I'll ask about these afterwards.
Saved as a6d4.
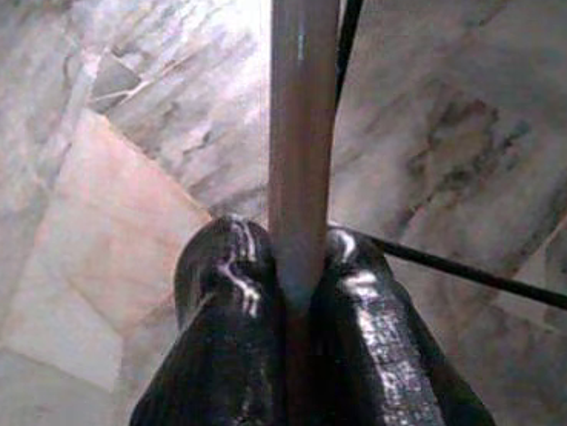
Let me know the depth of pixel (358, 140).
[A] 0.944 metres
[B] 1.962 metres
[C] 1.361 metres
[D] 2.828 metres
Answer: A
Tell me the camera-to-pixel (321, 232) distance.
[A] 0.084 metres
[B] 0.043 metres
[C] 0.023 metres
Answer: A
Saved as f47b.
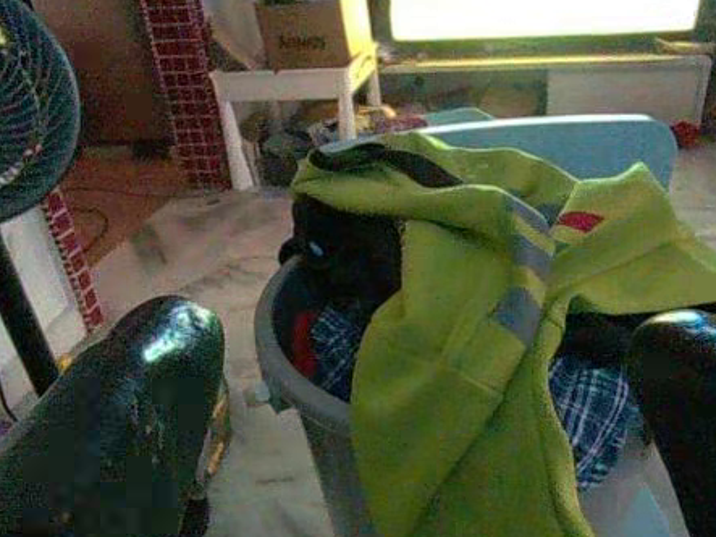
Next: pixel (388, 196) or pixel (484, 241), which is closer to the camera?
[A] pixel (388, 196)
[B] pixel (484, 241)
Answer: B
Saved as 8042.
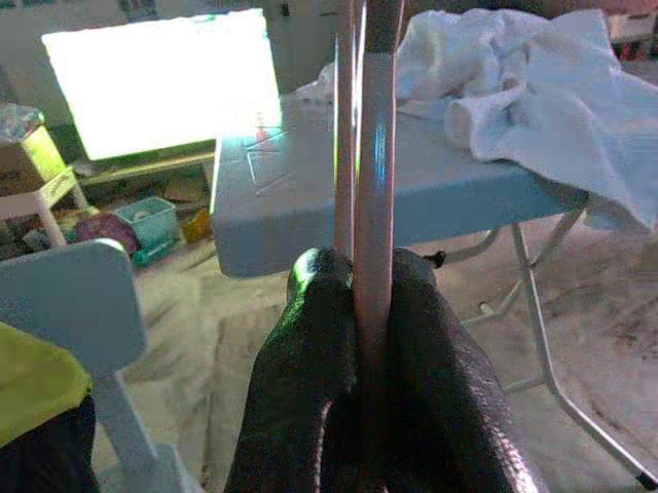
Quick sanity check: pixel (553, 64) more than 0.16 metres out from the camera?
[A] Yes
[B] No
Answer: A
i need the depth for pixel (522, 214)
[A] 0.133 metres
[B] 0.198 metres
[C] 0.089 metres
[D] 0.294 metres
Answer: D
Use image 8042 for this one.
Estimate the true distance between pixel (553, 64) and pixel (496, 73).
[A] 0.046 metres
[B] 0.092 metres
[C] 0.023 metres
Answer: A
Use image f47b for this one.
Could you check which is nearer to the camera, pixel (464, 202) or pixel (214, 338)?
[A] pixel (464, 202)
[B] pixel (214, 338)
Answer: B
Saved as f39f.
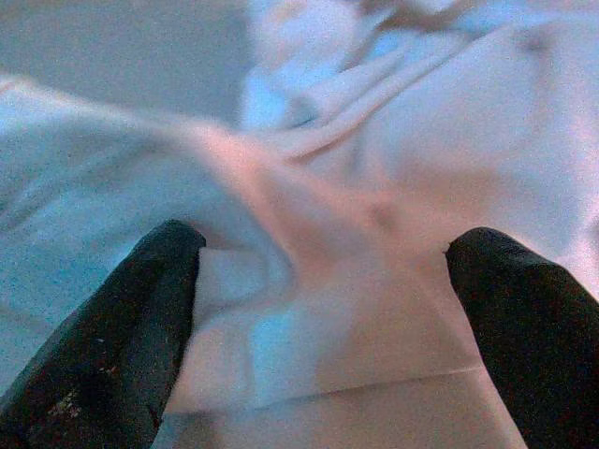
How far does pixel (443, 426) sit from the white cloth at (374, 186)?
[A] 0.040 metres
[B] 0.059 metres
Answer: B
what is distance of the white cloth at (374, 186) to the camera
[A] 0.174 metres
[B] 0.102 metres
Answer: B
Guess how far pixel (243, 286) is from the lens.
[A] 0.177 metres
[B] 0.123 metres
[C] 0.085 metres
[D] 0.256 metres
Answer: C
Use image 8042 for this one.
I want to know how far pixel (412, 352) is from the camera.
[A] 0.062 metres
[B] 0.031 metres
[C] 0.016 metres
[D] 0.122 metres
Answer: A
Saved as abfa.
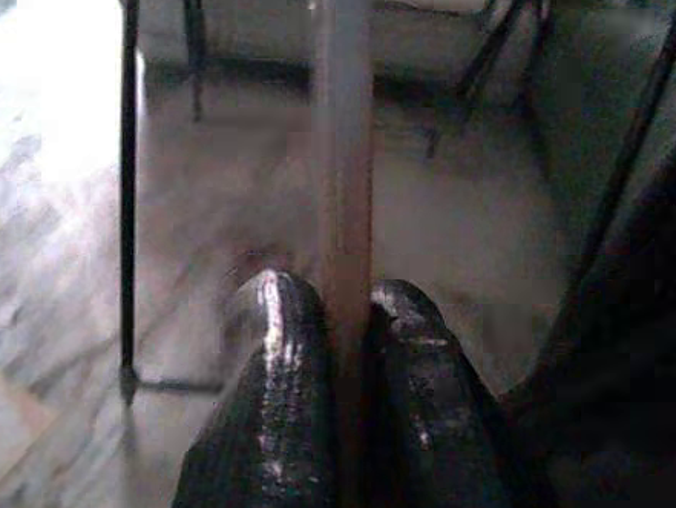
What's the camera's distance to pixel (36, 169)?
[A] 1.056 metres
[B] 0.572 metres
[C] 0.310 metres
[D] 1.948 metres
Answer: A
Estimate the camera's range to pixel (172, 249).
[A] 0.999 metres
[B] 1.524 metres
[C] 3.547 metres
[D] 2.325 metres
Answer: A
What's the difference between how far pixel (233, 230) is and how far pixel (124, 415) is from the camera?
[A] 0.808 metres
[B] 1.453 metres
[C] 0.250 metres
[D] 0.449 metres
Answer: C
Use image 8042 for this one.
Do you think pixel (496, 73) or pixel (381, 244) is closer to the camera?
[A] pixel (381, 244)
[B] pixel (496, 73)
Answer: A
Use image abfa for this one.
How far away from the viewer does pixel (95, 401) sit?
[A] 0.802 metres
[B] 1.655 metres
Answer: A
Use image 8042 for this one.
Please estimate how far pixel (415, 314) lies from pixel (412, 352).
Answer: 0.007 metres
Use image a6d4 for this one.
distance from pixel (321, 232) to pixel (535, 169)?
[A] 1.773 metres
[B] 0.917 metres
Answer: B
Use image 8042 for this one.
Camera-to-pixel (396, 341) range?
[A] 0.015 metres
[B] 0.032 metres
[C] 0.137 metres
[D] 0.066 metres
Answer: D
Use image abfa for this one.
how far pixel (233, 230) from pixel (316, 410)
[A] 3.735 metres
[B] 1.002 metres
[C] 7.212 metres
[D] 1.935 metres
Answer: B
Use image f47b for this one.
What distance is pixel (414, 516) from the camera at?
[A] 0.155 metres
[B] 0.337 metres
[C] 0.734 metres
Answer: B
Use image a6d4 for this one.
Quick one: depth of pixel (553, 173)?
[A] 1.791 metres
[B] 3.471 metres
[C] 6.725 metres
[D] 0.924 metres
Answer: D
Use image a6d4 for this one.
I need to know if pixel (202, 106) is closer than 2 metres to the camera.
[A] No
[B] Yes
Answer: B
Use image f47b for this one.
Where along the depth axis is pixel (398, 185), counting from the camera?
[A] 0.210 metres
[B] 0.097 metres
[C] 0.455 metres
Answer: C
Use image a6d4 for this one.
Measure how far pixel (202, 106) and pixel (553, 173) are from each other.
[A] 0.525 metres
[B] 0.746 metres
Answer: A
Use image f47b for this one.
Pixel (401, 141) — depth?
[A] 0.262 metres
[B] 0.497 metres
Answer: B
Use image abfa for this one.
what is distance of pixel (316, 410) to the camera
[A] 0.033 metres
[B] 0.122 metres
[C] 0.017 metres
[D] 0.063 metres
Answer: D
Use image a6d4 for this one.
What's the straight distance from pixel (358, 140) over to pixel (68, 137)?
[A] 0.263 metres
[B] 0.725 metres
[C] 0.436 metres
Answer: C
